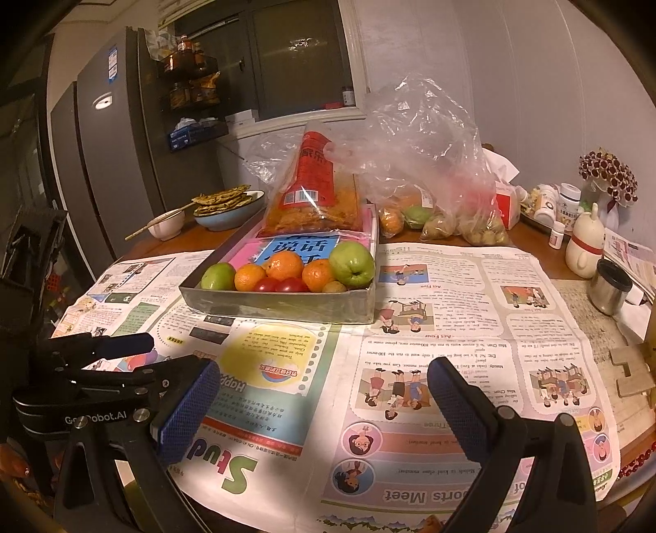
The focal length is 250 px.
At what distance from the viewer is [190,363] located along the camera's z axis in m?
0.143

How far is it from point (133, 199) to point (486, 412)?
1.238 m

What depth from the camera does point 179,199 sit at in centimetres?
100.9

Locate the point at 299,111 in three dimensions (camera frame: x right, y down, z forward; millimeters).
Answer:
(-148, -1011, 1192)

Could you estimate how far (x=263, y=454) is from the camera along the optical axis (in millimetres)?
143

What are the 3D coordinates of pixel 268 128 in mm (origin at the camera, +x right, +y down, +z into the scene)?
(-330, -908, 1215)

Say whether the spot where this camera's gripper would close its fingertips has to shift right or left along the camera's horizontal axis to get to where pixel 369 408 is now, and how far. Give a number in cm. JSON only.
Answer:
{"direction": "right", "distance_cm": 3.1}

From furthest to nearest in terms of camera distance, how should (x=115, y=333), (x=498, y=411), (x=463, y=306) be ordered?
(x=115, y=333)
(x=463, y=306)
(x=498, y=411)

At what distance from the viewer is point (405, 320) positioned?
0.238 m

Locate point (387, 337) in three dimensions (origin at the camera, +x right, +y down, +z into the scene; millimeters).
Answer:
(56, 46, 220)

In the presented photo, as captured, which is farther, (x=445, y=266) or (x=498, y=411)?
(x=445, y=266)

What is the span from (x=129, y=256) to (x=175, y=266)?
0.890 ft

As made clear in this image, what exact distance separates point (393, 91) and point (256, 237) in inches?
13.62

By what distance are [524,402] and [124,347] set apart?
0.333 metres

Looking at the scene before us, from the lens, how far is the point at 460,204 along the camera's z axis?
32.0 centimetres

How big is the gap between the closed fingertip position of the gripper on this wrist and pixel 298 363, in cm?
9.1

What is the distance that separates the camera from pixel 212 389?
9.5 centimetres

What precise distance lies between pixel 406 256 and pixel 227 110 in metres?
1.537

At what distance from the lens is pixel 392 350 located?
0.684 feet

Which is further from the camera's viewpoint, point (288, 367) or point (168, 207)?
point (168, 207)

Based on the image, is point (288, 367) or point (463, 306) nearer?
point (288, 367)

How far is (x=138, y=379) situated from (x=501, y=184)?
564 millimetres

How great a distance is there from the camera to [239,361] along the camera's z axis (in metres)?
0.219

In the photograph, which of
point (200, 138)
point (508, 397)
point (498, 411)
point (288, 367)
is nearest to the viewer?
point (498, 411)

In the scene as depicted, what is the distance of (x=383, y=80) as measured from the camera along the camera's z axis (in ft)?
3.234

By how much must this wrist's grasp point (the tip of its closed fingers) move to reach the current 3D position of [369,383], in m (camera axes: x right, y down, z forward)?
(0.033, 0.039, 0.056)

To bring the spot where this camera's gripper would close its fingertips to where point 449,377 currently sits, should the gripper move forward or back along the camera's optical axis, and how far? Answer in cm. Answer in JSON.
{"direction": "back", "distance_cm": 4.1}
